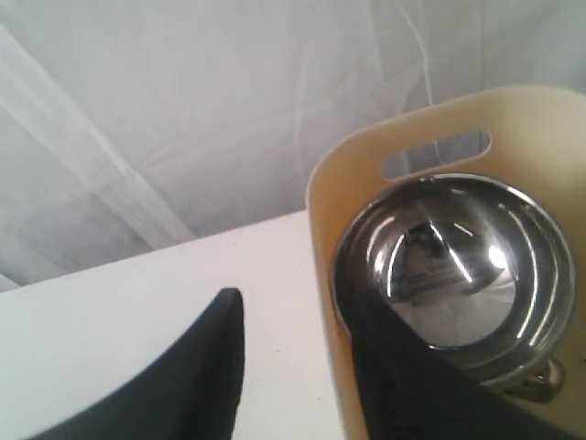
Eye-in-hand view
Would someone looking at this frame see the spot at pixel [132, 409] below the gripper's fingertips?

yes

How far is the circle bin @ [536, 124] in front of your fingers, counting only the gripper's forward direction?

185 mm

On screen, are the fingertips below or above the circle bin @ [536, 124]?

below

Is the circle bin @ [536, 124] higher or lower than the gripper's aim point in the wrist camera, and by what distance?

up: 16 mm

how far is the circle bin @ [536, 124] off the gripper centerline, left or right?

right: 153 mm

